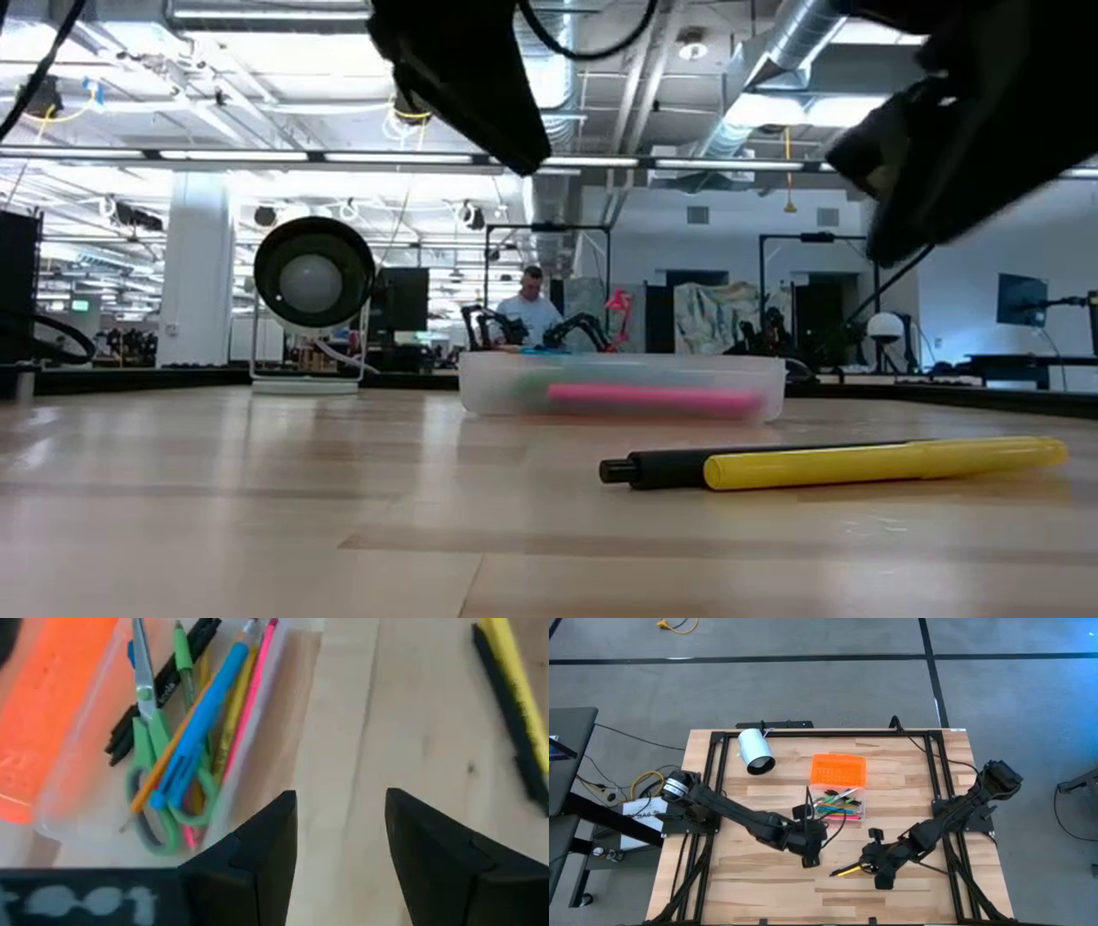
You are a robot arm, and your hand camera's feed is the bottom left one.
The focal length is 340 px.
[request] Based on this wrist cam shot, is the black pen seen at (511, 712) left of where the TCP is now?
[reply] no
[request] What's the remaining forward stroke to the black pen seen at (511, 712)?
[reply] 12.8 centimeters
